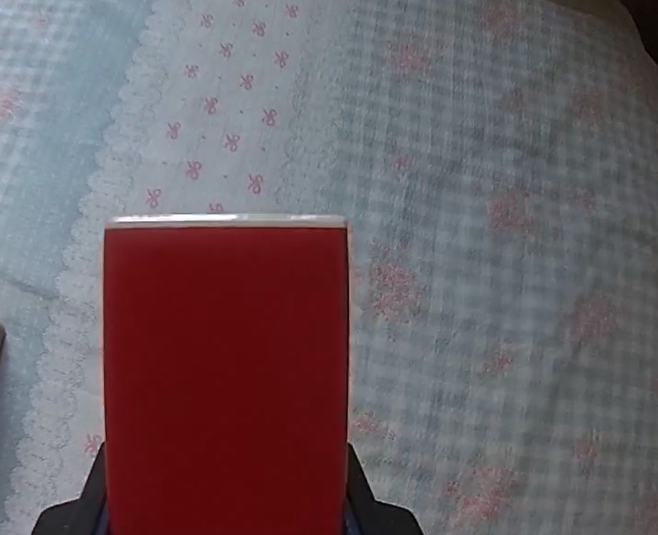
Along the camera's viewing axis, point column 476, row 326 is 38 centimetres out.
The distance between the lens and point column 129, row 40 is 44 centimetres.
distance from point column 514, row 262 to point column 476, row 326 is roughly 6 centimetres
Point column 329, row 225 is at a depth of 9 centimetres.
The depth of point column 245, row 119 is 42 centimetres.
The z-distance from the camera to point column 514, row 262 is 40 centimetres.
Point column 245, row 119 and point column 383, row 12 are 17 centimetres apart.
